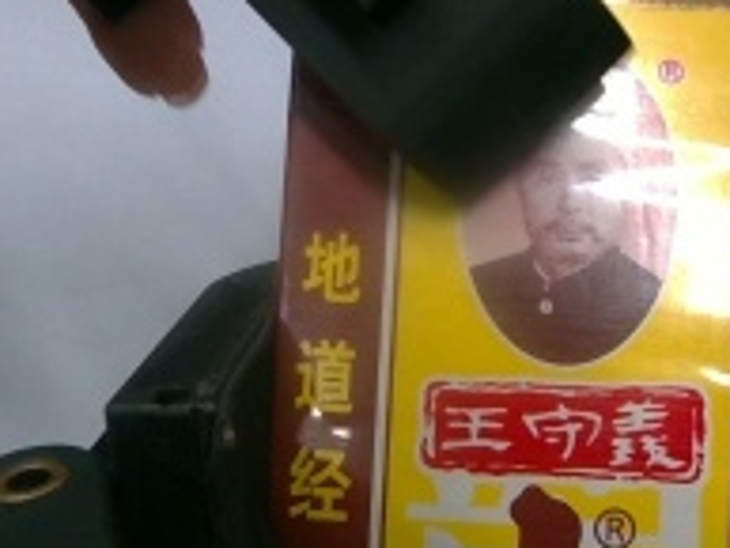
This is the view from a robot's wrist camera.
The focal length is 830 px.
**Question:** How far does the point at x=236, y=205 lie from the point of view of this shot? A rough figure will do.
**Answer:** 0.37 metres

**Question:** depth of the point at x=474, y=425
A rough figure will do.
**Answer:** 0.07 metres

**Question:** In this image, which is closer: the point at x=591, y=179 or the point at x=145, y=232?
**Answer:** the point at x=591, y=179

**Question:** Distance of the point at x=451, y=466 from the lens? A rough figure will do.
**Answer:** 0.07 metres

**Question:** Estimate the camera's range to the point at x=451, y=364. A rough figure will do.
**Answer:** 0.07 metres

**Question:** what depth is the point at x=380, y=39 at
A rough figure will do.
**Answer:** 0.07 metres

**Question:** Report the point-to-point distance between the point at x=236, y=205 and the point at x=451, y=364. A rough figure will do.
**Answer:** 0.30 metres

